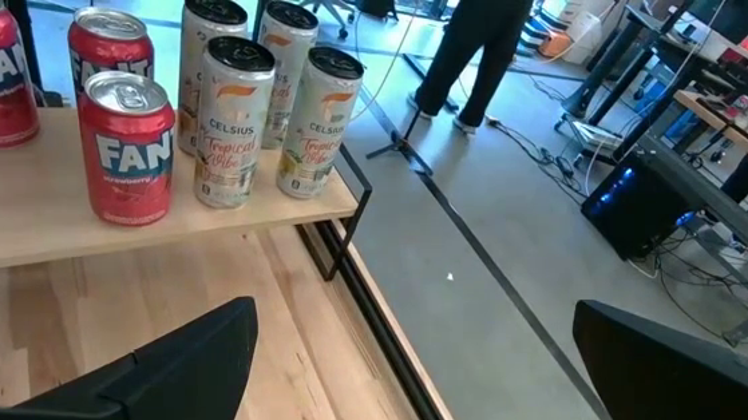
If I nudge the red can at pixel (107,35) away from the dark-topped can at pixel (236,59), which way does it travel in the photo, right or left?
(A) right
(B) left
B
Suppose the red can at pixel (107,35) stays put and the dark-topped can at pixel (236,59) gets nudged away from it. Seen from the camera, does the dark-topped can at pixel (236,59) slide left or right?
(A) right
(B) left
A
